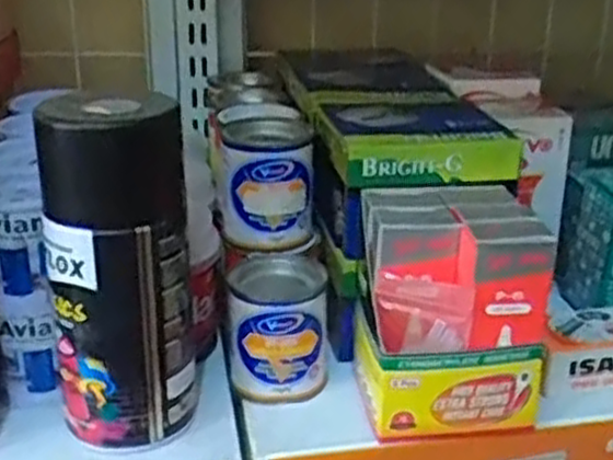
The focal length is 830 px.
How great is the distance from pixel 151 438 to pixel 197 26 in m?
0.349

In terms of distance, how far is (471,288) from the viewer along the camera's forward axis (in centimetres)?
38.1

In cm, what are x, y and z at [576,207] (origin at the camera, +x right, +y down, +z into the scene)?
(17.5, -1.5, 53.2)

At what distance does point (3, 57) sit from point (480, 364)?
17.94 inches

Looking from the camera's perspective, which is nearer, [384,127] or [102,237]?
[102,237]

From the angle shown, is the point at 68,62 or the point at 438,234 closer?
the point at 438,234

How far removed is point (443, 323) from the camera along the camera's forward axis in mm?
389

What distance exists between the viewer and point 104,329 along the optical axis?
37.6cm

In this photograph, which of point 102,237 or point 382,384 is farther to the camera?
point 382,384

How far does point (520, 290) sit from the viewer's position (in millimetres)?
382

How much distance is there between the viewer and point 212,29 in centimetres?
64.4

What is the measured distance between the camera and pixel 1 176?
44.3 cm

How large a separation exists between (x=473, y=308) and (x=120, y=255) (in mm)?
161

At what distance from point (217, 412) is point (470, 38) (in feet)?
1.447

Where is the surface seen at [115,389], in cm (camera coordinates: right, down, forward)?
(-8.8, 7.3, 38.8)

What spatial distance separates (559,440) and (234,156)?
228mm

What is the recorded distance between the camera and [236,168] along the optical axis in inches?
17.90

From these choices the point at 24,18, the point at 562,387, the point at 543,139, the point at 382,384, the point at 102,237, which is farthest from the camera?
the point at 24,18

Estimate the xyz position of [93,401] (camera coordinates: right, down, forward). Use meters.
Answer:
(-0.099, 0.080, 0.393)

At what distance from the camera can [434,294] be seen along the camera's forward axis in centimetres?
39.4

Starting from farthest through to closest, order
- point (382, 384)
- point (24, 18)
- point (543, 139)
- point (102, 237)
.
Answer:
point (24, 18) → point (543, 139) → point (382, 384) → point (102, 237)

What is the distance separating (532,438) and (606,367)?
0.066m

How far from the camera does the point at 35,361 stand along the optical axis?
1.408 ft
